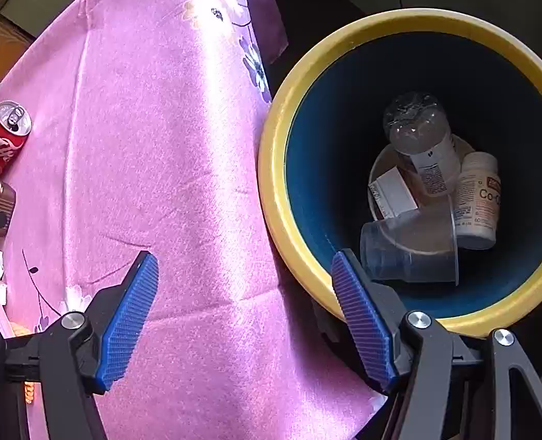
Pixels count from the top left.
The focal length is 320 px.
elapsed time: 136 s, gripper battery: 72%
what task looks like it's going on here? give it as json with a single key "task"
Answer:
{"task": "putting items into or taking them out of a round bin"}
The white pill bottle located at <477, 199> — depth (centimetres)? A rough figure will do. Leave out the unit.
Answer:
24
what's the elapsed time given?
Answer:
the elapsed time is 136 s.
please estimate depth for the small white carton located at <391, 192>
(Unit: centimetres) A rough figure will do. Leave out the unit.
Answer:
29
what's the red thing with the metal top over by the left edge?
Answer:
a soda can
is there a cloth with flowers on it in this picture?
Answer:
yes, there's a cloth with a floral pattern on it.
